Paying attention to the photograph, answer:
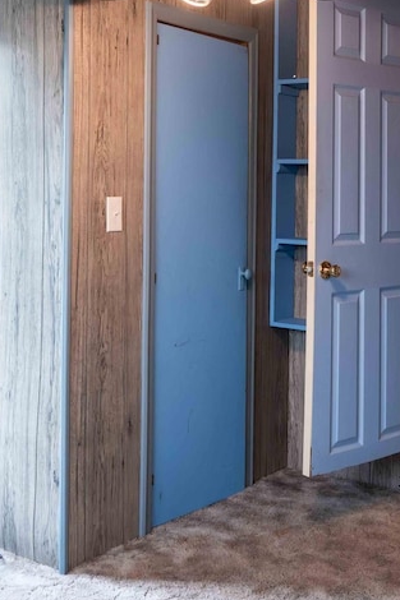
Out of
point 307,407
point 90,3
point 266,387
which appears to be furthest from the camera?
point 266,387

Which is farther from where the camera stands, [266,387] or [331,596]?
[266,387]

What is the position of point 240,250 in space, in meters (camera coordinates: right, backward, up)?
(0.18, -3.84, 0.22)

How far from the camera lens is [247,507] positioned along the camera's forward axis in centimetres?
377

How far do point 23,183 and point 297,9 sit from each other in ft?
5.60

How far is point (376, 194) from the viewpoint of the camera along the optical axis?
12.2 feet

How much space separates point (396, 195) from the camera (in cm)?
381

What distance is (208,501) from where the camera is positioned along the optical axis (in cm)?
378

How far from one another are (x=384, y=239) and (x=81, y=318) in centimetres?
143

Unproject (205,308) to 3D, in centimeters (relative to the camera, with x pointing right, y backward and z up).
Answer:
(2, -366, -3)

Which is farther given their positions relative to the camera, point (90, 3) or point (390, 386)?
point (390, 386)

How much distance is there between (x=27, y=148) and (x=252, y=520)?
5.72ft

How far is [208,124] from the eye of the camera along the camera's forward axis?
11.7 ft

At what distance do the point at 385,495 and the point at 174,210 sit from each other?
5.26ft

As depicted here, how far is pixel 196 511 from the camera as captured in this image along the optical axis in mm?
3700

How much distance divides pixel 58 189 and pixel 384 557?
178 cm

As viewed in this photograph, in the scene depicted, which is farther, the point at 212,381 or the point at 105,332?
the point at 212,381

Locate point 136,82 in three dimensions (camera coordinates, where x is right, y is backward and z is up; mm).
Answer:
(-238, -3181, 817)

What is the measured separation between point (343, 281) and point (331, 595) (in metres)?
1.20

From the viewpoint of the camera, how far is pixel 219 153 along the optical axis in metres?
3.65

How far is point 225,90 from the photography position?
3.65 metres

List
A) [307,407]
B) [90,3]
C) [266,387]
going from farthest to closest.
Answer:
1. [266,387]
2. [307,407]
3. [90,3]

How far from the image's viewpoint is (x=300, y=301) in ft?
13.8
